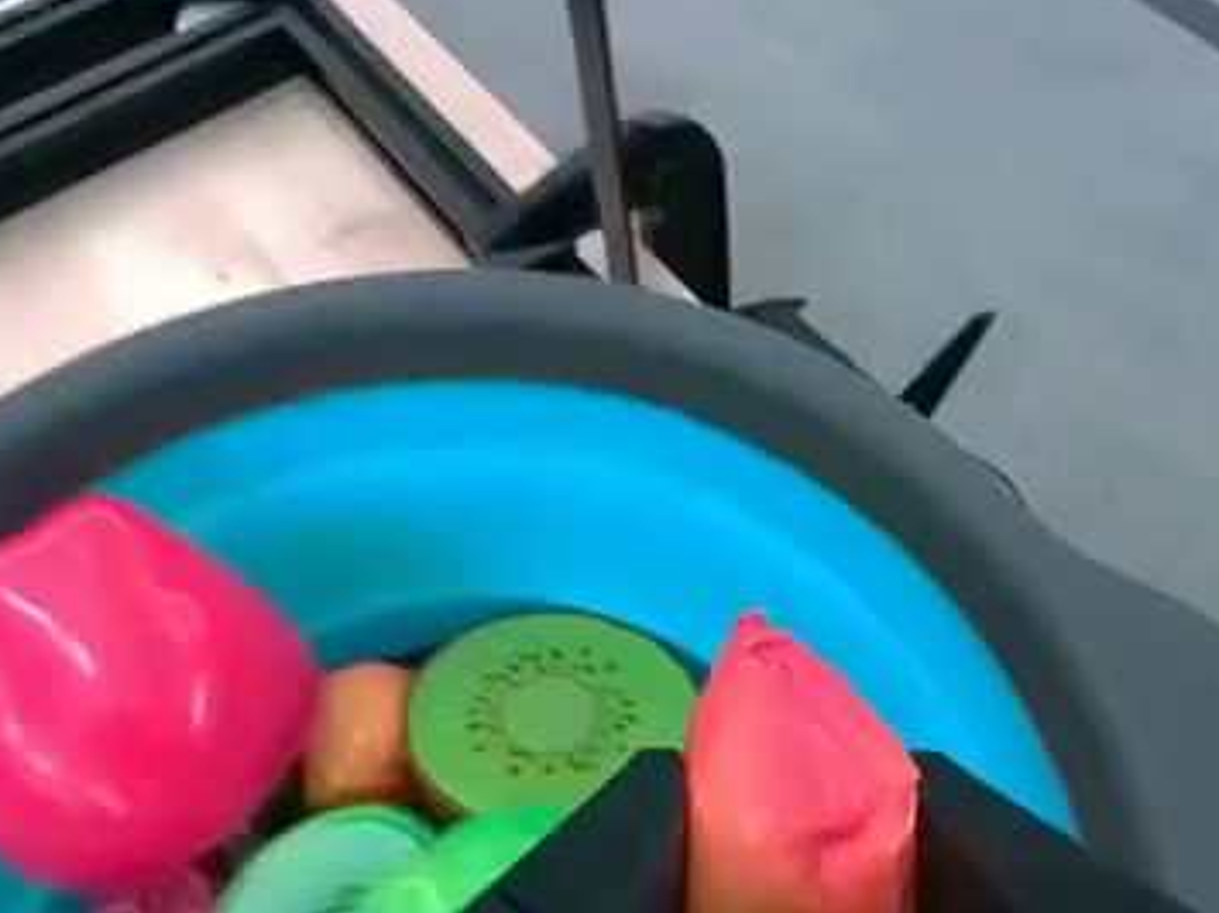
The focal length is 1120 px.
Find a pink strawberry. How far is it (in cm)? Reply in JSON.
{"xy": [101, 684], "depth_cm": 15.8}
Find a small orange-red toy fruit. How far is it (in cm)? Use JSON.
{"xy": [794, 825], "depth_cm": 9.2}
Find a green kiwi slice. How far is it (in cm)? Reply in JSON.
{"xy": [547, 701], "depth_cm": 19.1}
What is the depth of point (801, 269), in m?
1.491
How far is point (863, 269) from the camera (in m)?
1.486
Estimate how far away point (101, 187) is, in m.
0.379
